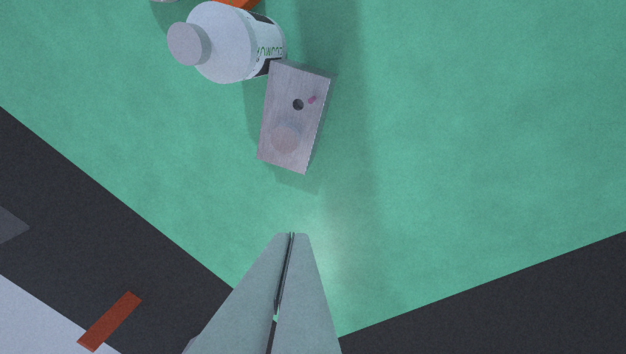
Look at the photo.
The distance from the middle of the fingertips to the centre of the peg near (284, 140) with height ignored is 7.1 cm.
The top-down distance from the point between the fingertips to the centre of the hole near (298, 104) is 5.6 cm.
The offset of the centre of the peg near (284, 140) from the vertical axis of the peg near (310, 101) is 5.9 cm.
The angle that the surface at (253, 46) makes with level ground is 88 deg.
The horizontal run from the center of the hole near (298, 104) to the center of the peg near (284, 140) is 4.3 cm.
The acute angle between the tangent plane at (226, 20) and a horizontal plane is 55 deg.
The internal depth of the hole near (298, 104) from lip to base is 1.9 cm.
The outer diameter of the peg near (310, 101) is 0.6 cm.
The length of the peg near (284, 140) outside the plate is 1.1 cm.
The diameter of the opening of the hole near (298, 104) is 1.3 cm.
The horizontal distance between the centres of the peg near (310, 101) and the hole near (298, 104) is 2.0 cm.
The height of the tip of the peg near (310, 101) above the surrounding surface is 1.6 cm.
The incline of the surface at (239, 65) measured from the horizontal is 55 deg.
